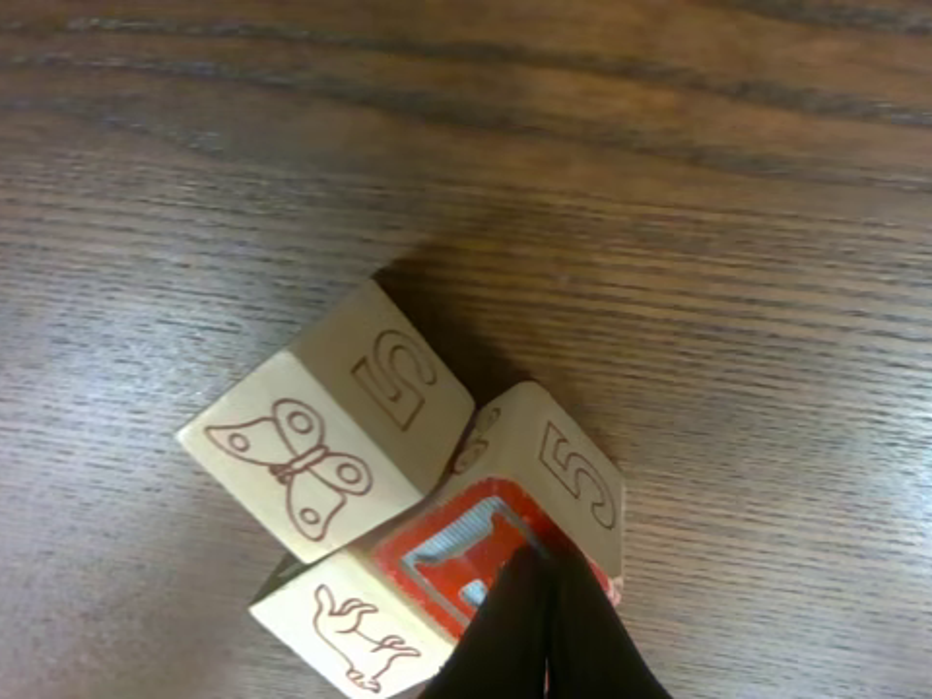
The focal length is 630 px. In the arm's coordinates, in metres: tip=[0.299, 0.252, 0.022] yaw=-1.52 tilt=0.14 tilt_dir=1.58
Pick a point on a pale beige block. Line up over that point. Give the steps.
Pale beige block: pixel (531, 447)
Spot straight below the gripper: (566, 458)
Offset right in the picture ≈ -0.004 m
Offset up in the picture ≈ 0.015 m
Picture right, in the arm's axes = (cos(yaw), sin(yaw)) = (cos(-1.52), sin(-1.52)) = (0.051, -0.999)
Picture up, in the arm's axes = (-sin(yaw), cos(yaw)) = (0.999, 0.051)
Move = offset right × picture right + offset up × picture up = -0.004 × (0.051, -0.999) + 0.015 × (0.999, 0.051) = (0.015, 0.005) m
Target = tip + move = (0.299, 0.252) + (0.015, 0.005) = (0.314, 0.257) m
Length of the move = √(0.015² + 0.005²) = 0.016 m
Lined up before the move (within 0.02 m)? 0.016 < 0.02, so yes
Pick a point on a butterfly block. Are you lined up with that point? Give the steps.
Butterfly block: pixel (323, 439)
Spot straight below the gripper: (566, 458)
Offset right in the picture ≈ -0.033 m
Offset up in the picture ≈ 0.022 m
Picture right, in the arm's axes = (cos(yaw), sin(yaw)) = (cos(-1.52), sin(-1.52)) = (0.051, -0.999)
Picture up, in the arm's axes = (-sin(yaw), cos(yaw)) = (0.999, 0.051)
Move = offset right × picture right + offset up × picture up = -0.033 × (0.051, -0.999) + 0.022 × (0.999, 0.051) = (0.020, 0.034) m
Target = tip + move = (0.299, 0.252) + (0.020, 0.034) = (0.319, 0.286) m
Length of the move = √(0.020² + 0.034²) = 0.039 m
Lined up (within 0.02 m)? 0.039 ≥ 0.02, so no
